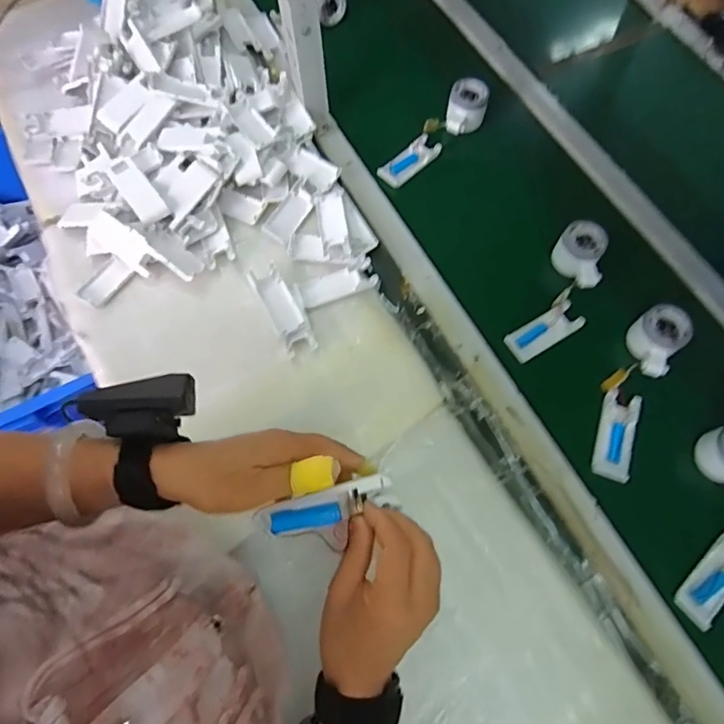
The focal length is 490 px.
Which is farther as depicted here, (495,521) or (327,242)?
(327,242)

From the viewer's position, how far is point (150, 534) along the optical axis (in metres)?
0.44

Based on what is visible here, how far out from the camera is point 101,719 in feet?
0.80

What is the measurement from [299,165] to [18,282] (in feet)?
1.90

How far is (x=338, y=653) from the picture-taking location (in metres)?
0.33

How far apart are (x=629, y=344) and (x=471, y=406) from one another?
0.749 ft

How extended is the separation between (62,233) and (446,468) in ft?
1.95

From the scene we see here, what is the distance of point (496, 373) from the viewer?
61.5cm

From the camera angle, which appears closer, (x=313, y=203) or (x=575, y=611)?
(x=575, y=611)

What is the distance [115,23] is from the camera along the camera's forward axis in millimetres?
733

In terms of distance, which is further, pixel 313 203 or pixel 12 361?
pixel 12 361

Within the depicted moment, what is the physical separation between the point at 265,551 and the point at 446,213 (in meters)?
0.62

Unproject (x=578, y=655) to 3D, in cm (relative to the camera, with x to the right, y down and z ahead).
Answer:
(22.6, 30.4, 51.2)

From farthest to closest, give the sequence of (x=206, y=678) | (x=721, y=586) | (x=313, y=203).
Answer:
(x=313, y=203) > (x=721, y=586) > (x=206, y=678)

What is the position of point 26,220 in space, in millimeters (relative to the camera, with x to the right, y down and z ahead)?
(-630, -269, 939)

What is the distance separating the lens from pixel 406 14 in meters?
0.94

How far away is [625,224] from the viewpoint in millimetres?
741

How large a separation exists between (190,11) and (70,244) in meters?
0.41

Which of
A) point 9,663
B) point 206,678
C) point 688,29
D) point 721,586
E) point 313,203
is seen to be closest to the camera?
point 9,663

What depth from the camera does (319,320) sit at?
63.3 centimetres

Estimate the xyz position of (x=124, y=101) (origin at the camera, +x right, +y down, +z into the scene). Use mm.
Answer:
(-342, -377, 707)

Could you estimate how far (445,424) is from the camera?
0.59 metres

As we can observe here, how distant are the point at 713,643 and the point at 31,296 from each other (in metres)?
1.11
